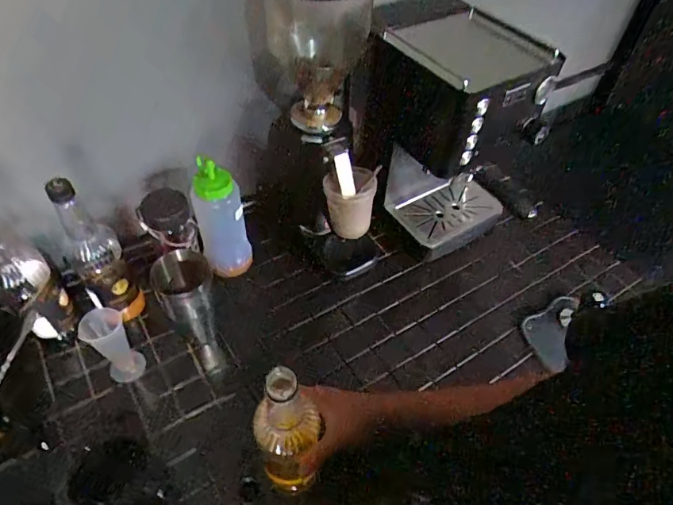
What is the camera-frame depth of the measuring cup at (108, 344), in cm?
66.7
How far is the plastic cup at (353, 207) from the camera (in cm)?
75.4
